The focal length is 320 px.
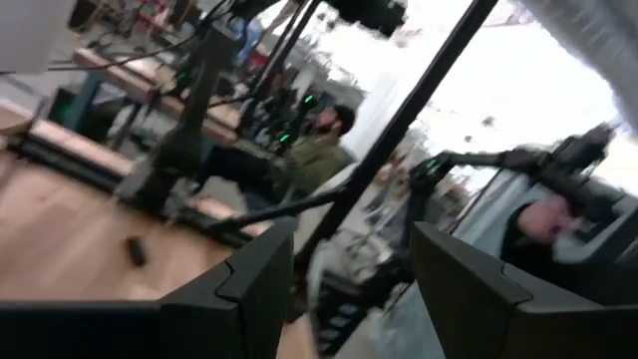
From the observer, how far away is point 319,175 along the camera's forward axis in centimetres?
218.2

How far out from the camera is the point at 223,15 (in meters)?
0.636

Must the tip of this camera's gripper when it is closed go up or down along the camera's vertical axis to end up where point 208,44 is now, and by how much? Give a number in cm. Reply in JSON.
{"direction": "up", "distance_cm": 29.1}

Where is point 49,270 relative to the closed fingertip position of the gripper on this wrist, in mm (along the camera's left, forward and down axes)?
(359, 301, 94)

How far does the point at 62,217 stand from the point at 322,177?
5.765 ft

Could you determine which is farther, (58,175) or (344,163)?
(344,163)

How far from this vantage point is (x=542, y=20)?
2.285 meters

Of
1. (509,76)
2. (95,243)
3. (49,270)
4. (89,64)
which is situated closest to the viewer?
(49,270)

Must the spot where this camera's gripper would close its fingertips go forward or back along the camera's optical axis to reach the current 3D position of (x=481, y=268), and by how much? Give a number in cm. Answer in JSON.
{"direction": "back", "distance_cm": 3.8}

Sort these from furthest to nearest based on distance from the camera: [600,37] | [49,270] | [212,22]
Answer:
[600,37] → [212,22] → [49,270]

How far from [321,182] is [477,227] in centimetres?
107.4

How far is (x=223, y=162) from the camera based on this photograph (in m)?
2.011

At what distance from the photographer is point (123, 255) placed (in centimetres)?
50.7

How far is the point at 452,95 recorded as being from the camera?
3931mm

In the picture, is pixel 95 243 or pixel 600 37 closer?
pixel 95 243

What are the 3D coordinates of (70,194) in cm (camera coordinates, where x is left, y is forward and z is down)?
(43.7, 55.8, 2.2)

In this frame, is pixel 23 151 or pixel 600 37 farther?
pixel 600 37

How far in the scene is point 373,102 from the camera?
3.908m

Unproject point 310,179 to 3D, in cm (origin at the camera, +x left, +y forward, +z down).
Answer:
(6.9, 213.7, -1.7)

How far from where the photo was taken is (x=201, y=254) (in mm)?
633

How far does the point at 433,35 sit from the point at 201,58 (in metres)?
3.850

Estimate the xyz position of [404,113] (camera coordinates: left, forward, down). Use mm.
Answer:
(-177, 689, -148)

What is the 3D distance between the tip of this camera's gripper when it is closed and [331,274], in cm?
77.2

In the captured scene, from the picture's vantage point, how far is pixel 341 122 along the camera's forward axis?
250.3cm

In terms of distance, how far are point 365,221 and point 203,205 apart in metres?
3.445

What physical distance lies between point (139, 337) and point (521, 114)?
4282 mm

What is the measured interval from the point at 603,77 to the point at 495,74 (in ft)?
4.570
